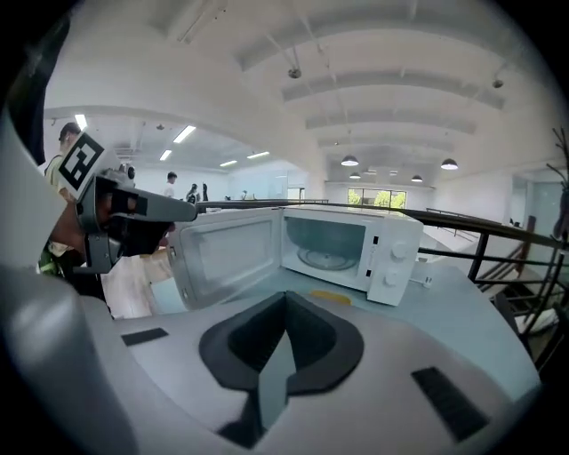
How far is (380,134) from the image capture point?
3437 mm

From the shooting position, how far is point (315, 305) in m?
0.08

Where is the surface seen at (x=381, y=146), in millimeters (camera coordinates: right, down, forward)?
(3453, -2849, 3826)

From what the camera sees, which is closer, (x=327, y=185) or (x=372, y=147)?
(x=372, y=147)

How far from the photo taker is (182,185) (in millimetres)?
4304

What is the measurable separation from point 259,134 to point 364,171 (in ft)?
15.16

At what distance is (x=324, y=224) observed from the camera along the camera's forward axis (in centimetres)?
66.3

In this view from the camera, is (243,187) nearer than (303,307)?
No

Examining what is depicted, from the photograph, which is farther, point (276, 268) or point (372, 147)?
point (372, 147)

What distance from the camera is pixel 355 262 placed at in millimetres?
484

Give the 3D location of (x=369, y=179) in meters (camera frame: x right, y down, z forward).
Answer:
(3.583, -1.942, 5.085)

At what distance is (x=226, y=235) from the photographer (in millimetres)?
342

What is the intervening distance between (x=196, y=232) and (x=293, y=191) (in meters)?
5.14

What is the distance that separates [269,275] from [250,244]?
16.0 centimetres

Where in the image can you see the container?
(330, 297)

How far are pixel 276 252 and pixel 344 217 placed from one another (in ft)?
0.91

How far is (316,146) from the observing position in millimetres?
4622

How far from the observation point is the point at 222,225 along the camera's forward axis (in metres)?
0.32
